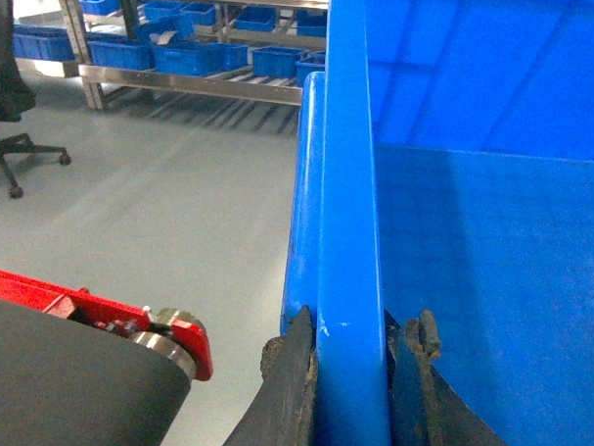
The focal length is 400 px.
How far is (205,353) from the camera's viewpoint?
452mm

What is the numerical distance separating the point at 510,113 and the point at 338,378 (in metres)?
0.279

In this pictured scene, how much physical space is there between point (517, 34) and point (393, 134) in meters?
0.108

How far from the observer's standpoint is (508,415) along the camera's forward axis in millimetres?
223

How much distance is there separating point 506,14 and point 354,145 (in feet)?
0.584

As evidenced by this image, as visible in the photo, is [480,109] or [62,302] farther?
[62,302]

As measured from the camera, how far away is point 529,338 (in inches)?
9.67

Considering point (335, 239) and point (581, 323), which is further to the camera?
point (581, 323)

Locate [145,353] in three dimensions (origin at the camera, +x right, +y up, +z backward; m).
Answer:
(-0.151, -0.130, -0.398)

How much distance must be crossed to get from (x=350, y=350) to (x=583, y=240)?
0.294 meters

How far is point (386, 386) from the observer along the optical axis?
80 mm

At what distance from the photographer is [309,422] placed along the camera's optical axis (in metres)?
0.070

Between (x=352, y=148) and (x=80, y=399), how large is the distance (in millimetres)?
350

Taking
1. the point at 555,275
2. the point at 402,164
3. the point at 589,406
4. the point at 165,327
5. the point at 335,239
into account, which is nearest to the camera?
the point at 335,239

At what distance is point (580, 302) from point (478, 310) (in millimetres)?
80

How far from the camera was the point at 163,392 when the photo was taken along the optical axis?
392 millimetres

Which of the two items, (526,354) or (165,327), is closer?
(526,354)

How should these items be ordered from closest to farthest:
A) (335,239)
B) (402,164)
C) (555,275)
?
(335,239)
(555,275)
(402,164)

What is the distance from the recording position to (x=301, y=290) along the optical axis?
0.351 feet

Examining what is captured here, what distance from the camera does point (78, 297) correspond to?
1.482ft

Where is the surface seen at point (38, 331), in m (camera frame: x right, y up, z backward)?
(-0.253, -0.107, -0.394)

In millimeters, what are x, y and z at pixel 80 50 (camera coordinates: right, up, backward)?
(-1666, 1332, -3127)

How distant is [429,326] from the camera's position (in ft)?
0.247
